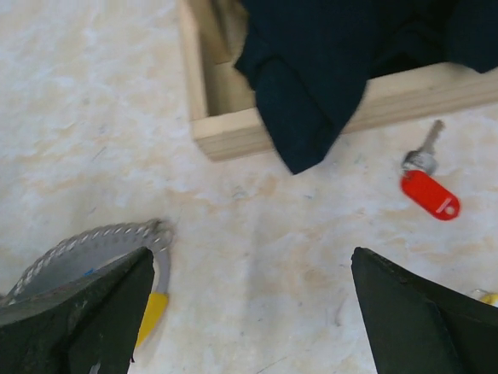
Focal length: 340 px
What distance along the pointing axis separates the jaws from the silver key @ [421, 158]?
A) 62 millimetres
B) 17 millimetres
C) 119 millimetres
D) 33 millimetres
C
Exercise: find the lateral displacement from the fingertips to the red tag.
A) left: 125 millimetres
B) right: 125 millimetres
B
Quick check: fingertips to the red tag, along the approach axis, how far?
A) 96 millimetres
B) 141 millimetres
A
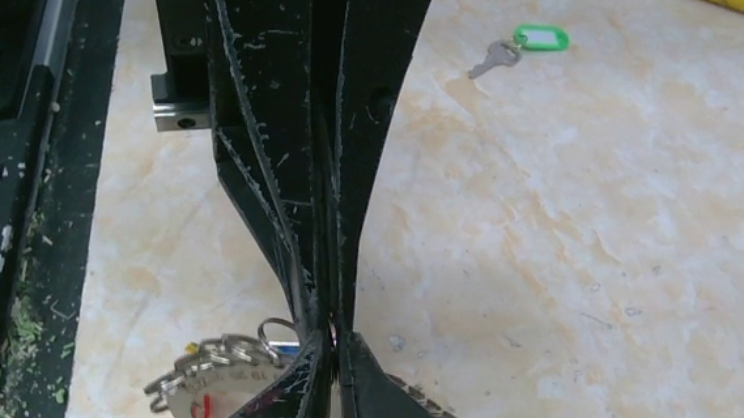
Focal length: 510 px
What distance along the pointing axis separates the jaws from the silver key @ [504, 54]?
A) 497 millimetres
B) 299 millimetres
B
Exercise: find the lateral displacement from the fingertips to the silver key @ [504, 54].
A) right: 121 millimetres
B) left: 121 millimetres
A
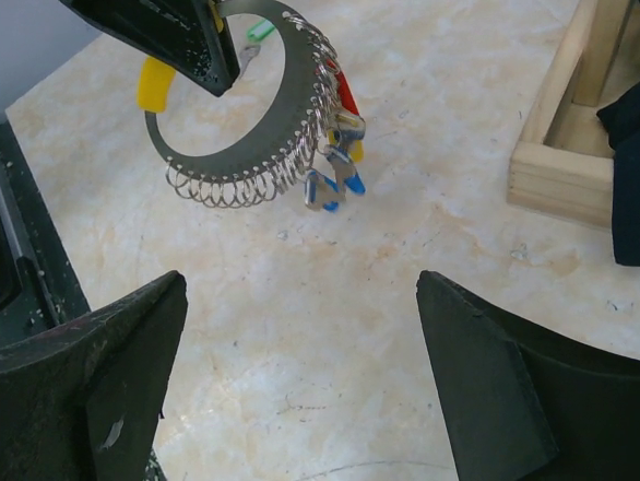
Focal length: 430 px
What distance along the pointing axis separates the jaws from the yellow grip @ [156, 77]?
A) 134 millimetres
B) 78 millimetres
A
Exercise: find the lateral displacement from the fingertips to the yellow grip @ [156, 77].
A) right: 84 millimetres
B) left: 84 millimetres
B
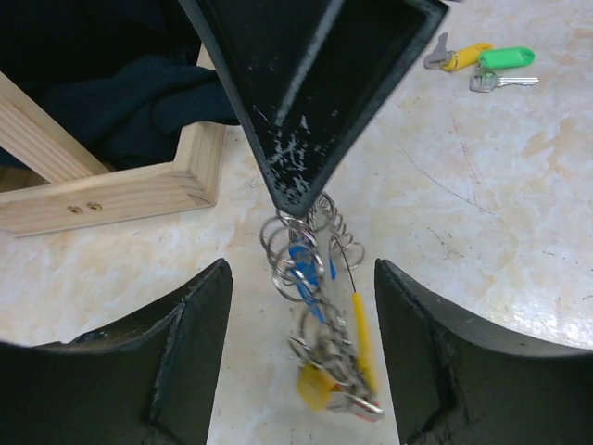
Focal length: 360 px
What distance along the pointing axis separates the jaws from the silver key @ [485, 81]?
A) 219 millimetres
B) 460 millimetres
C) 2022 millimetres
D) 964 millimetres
A
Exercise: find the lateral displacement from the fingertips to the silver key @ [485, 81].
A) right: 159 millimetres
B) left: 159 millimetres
A
